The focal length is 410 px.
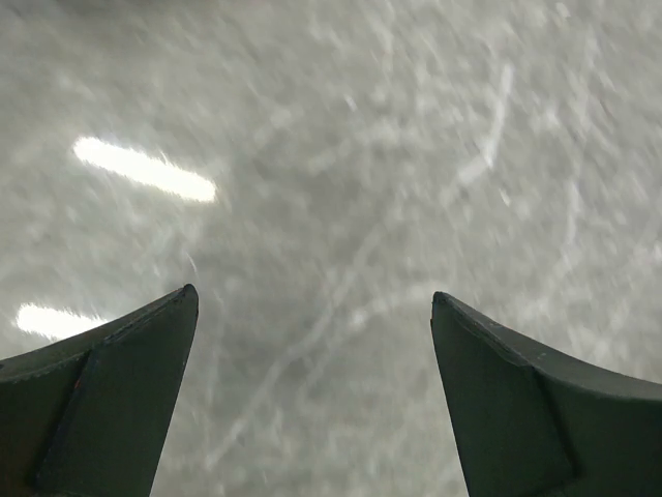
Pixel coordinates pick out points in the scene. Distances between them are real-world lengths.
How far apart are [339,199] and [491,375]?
0.253 metres

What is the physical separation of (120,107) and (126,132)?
1.7 centimetres

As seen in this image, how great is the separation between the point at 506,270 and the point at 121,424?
374 millimetres

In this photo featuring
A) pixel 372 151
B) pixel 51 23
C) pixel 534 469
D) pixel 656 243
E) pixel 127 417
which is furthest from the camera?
pixel 656 243

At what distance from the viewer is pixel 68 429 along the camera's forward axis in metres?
0.078

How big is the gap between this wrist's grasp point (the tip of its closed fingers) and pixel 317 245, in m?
0.183

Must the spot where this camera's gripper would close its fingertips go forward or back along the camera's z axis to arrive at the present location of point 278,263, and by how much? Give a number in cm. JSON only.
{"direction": "forward", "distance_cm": 17.2}

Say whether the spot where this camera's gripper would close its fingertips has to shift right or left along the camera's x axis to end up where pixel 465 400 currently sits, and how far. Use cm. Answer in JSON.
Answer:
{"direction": "right", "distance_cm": 4.4}

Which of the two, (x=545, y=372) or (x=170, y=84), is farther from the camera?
(x=170, y=84)

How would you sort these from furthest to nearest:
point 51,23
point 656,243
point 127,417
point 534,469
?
point 656,243 → point 51,23 → point 127,417 → point 534,469

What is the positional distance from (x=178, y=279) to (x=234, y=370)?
0.271 feet

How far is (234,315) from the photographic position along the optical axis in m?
0.312

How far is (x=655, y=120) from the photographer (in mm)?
455

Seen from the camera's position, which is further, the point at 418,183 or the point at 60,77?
the point at 418,183

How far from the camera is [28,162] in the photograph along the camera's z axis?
0.861 ft

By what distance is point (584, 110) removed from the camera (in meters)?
0.419

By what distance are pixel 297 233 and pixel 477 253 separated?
0.177 metres

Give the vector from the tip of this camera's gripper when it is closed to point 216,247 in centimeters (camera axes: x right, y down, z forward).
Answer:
(-7.9, -2.0, 15.5)

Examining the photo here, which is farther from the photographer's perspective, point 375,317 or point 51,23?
point 375,317

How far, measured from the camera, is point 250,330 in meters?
0.317

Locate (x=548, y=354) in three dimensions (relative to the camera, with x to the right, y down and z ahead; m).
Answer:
(0.049, 0.023, 0.089)

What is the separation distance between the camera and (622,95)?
43.6 centimetres

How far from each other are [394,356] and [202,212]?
0.204 metres

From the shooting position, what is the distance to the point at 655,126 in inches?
17.94

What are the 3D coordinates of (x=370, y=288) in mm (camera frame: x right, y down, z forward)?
(36, 32, 349)

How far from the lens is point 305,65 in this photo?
320mm

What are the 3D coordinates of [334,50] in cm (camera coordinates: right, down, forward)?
(0.4, -16.3, 32.6)
